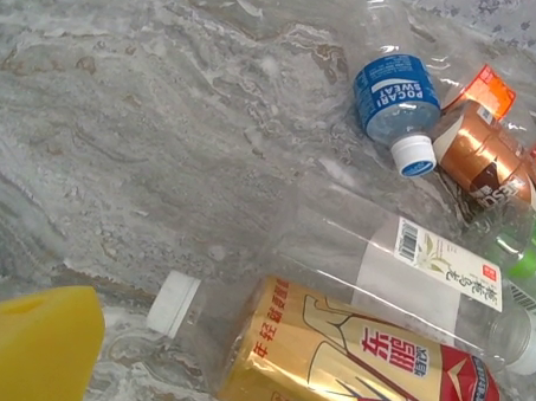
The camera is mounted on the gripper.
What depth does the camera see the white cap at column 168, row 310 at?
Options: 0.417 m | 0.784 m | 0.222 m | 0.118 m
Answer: 0.222 m
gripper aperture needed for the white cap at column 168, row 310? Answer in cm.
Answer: 1.6 cm.
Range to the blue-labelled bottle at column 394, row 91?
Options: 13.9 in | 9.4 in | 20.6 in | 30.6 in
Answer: 13.9 in
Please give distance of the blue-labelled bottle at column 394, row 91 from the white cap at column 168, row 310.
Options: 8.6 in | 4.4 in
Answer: 8.6 in
